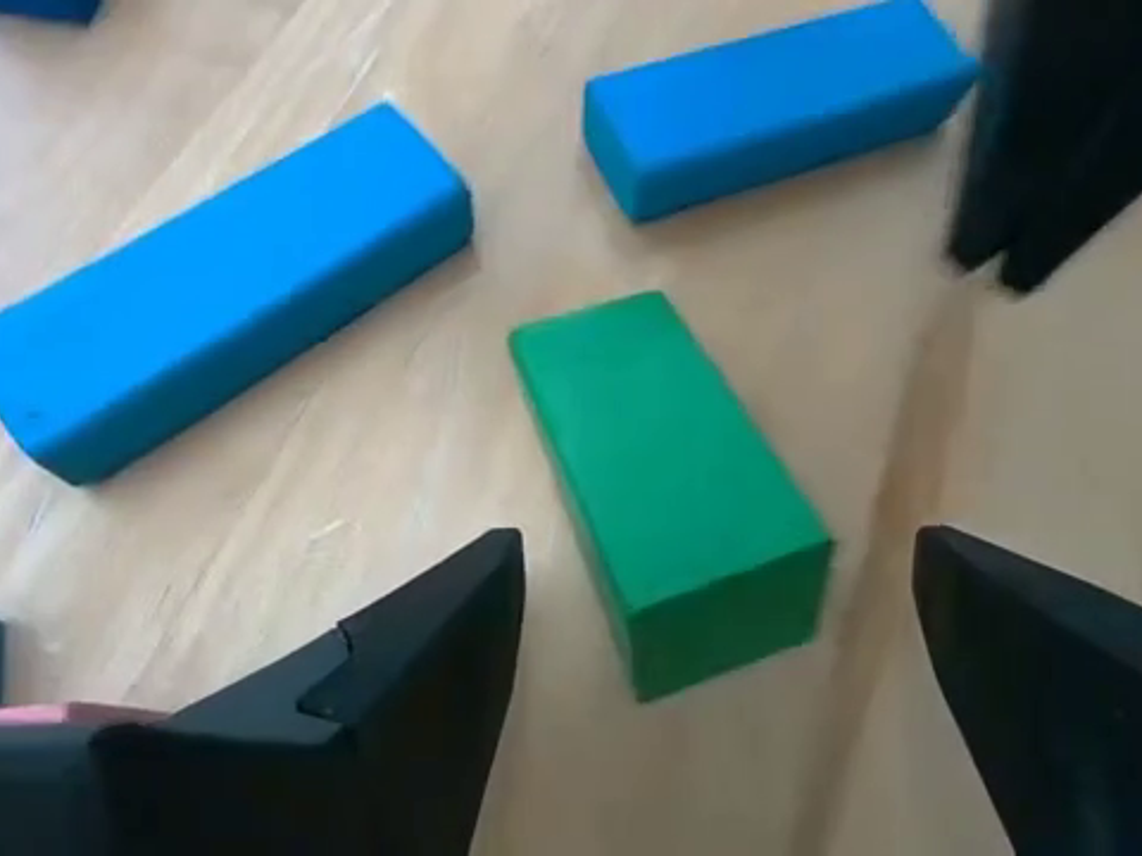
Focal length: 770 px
To grasp the green block seen at (705, 536), what opening width is needed?
1 in
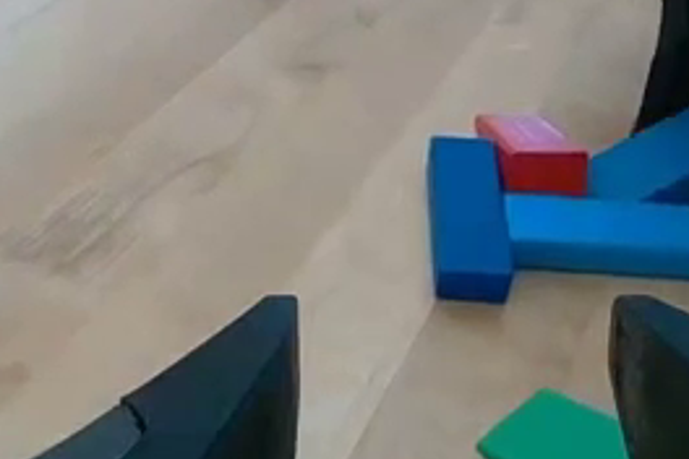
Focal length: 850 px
To grasp the blue block seen at (463, 173), what opening width is needed?
1 in
